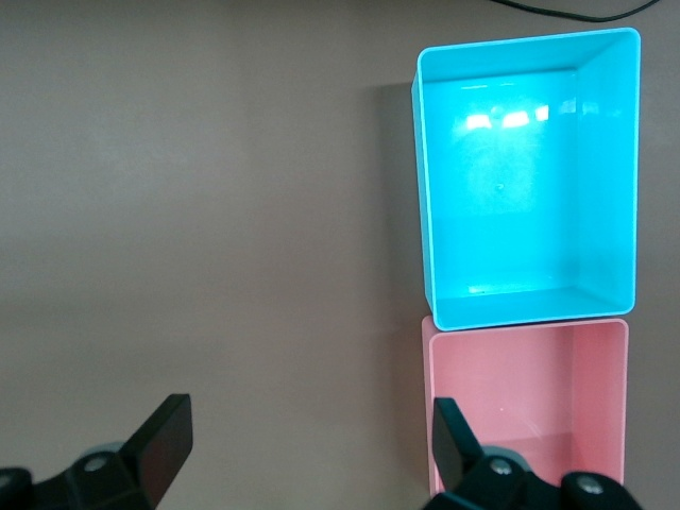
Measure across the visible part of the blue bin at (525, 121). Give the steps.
Actual size ≈ 32.1 cm
Edge pixels: (524, 38), (543, 320)
Apparent size = √((543 − 524)² + (320 − 38)²) = 283 px
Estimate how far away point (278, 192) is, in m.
0.56
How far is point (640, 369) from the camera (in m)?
0.60
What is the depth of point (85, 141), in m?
0.56
